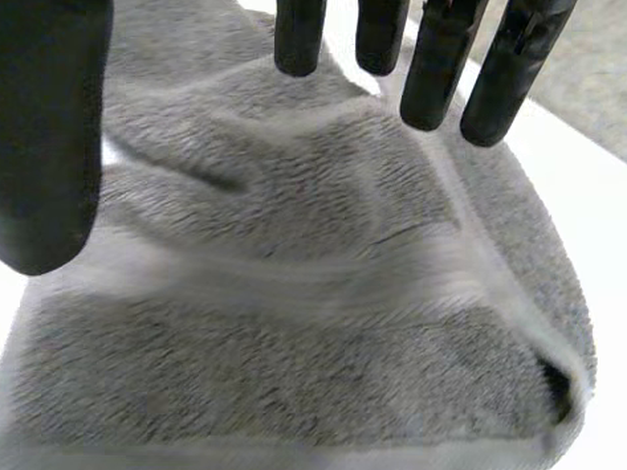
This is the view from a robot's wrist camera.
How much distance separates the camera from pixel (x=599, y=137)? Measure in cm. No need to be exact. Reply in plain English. The camera's distance to pixel (x=599, y=137) comes out to 64 cm.
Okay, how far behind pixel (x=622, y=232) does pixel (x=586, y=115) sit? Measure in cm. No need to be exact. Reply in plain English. Pixel (x=586, y=115) is more remote from the camera than pixel (x=622, y=232) by 16 cm.
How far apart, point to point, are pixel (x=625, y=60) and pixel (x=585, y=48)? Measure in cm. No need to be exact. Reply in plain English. distance from pixel (x=625, y=60) to pixel (x=585, y=48) is roughly 4 cm
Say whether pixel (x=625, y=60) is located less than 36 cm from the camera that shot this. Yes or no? no
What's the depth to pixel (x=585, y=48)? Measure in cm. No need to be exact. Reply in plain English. Seen from the camera, pixel (x=585, y=48) lies at a depth of 62 cm.
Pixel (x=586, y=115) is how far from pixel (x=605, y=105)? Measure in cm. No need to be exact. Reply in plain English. The estimated distance from pixel (x=586, y=115) to pixel (x=605, y=105) is 2 cm.
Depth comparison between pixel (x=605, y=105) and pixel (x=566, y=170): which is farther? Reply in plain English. As for pixel (x=605, y=105) and pixel (x=566, y=170), the farther away is pixel (x=605, y=105).
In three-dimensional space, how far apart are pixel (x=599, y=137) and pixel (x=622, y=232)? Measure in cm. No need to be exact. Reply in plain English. The distance from pixel (x=599, y=137) to pixel (x=622, y=232) is 21 cm.
